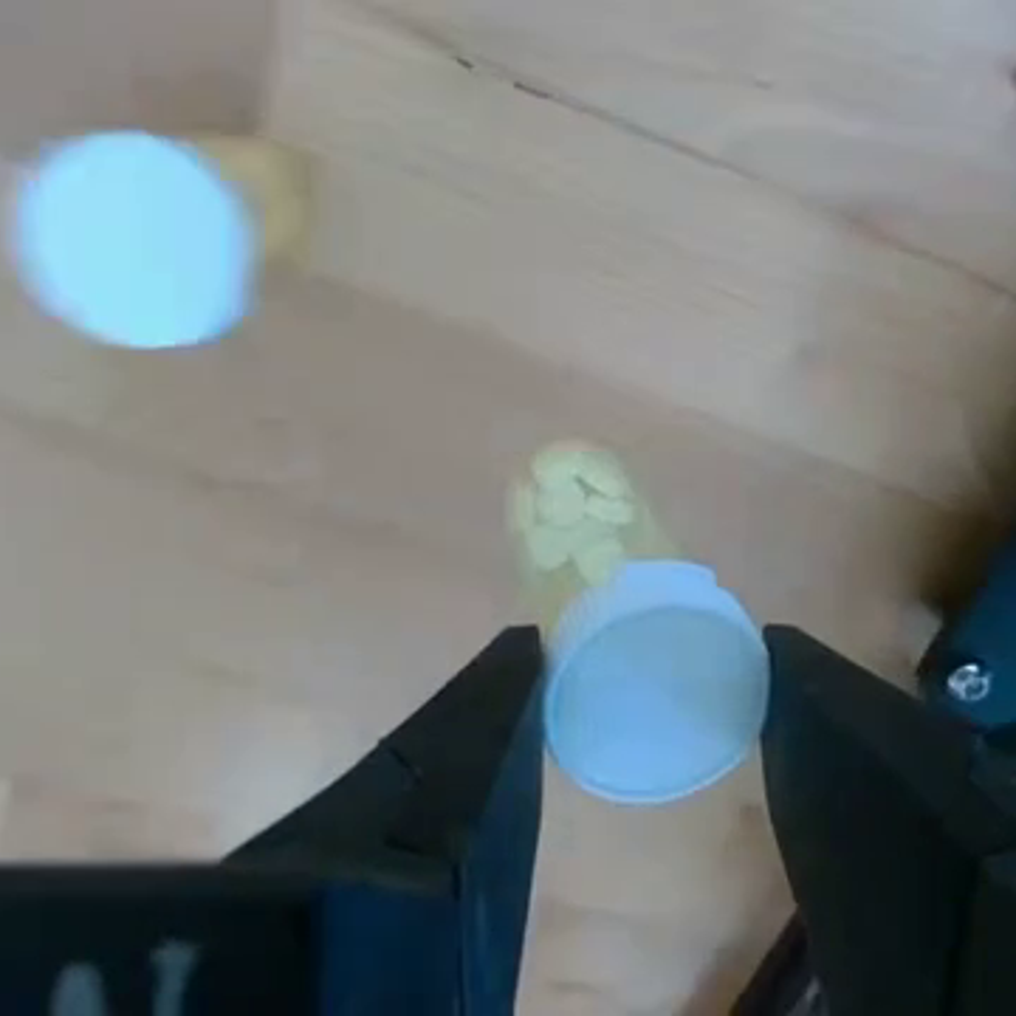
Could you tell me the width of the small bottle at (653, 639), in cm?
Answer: 2.1 cm.
